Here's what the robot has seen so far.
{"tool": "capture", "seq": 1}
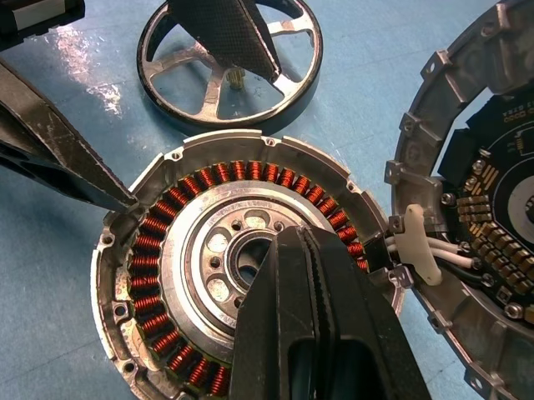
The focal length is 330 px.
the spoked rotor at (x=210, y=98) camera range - 14.4 centimeters
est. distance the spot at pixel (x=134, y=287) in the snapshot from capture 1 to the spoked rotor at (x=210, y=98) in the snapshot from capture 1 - 8.6 centimeters
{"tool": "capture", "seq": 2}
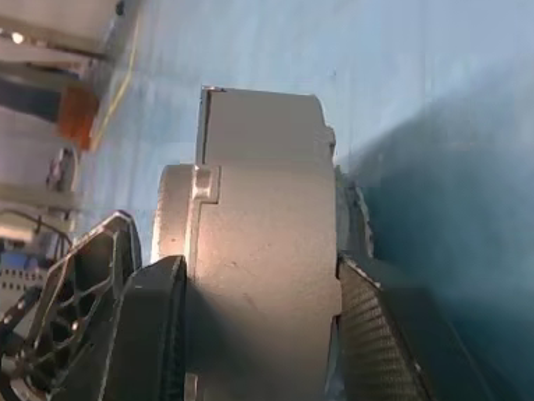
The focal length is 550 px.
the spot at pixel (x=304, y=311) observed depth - 9.2 centimeters
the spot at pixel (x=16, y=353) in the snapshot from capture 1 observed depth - 10.9 centimeters
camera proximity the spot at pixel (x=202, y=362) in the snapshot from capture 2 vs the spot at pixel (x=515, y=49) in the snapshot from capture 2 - the spot at pixel (x=202, y=362) in the snapshot from capture 2
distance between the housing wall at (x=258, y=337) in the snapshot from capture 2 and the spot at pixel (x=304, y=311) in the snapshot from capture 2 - 0.9 centimeters
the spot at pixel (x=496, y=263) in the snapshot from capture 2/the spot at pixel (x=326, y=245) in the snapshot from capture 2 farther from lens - the spot at pixel (x=496, y=263) in the snapshot from capture 2
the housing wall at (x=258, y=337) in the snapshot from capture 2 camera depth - 9.2 centimeters
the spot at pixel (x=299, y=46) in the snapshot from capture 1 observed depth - 20.1 centimeters
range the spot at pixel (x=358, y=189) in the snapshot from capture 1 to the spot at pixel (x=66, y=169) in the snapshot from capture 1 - 9.4 centimeters
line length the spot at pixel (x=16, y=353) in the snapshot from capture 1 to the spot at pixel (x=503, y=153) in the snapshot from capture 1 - 15.7 centimeters
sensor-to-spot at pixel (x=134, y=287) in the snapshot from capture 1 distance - 9.7 centimeters
